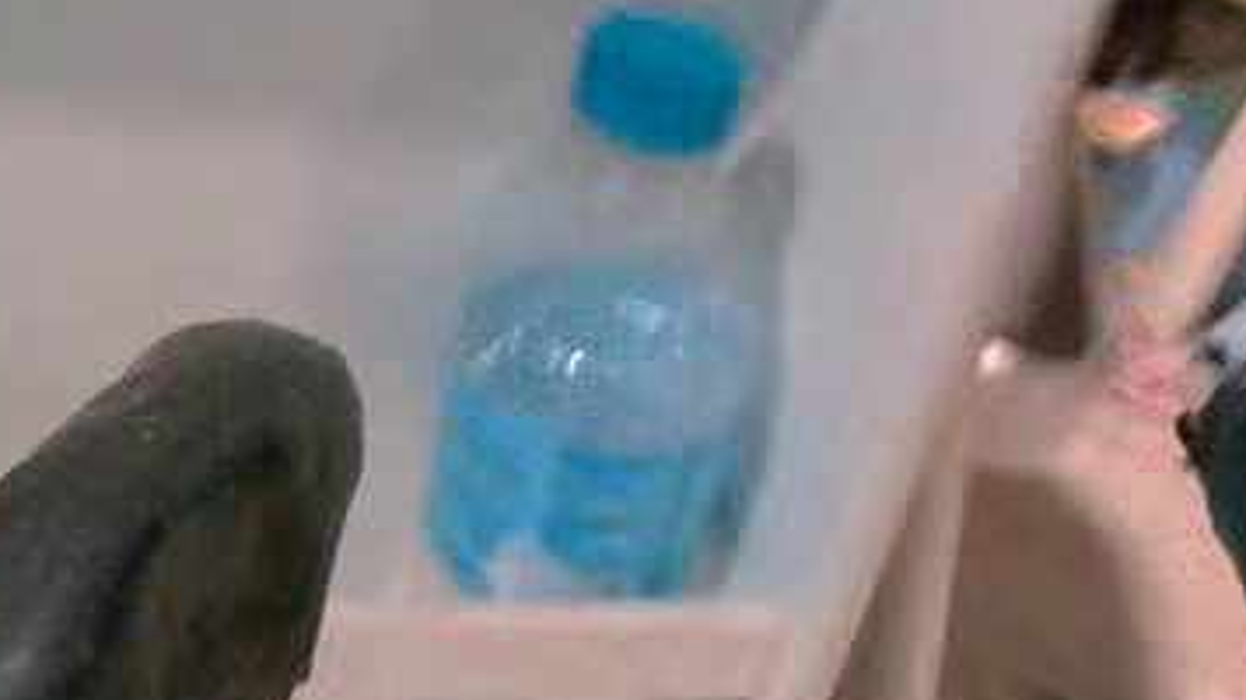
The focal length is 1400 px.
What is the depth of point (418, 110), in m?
0.255
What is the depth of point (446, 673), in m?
0.251
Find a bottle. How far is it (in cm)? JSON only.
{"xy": [607, 386], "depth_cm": 23.9}
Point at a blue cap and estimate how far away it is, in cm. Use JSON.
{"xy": [663, 78], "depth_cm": 22.1}
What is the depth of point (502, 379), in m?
0.244
